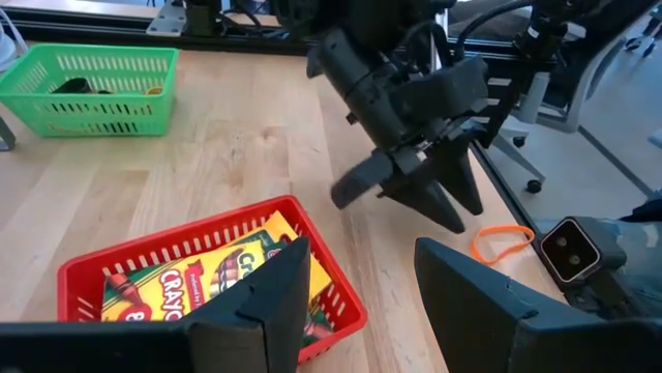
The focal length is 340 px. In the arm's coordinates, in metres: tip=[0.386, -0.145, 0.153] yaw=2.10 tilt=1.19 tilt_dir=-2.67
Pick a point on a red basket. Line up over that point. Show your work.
Red basket: pixel (197, 237)
Going straight down, the gripper lands: below the picture
Gap right in the picture ~ -0.091 m
Gap up in the picture ~ 0.082 m
Picture right, in the arm's axes = (cos(yaw), sin(yaw)) = (cos(2.10), sin(2.10)) = (-0.505, 0.863)
Picture up, in the arm's axes = (-sin(yaw), cos(yaw)) = (-0.863, -0.505)
Move = gap right * picture right + gap up * picture up = -0.091 * (-0.505, 0.863) + 0.082 * (-0.863, -0.505) = (-0.025, -0.120) m
Target = tip + move = (0.386, -0.145) + (-0.025, -0.120) = (0.361, -0.265) m
Distance to move = sqrt((-0.025)**2 + (-0.120)**2) = 0.123 m
Lined up before moving (within 0.02 m)? 0.123 >= 0.02, so no
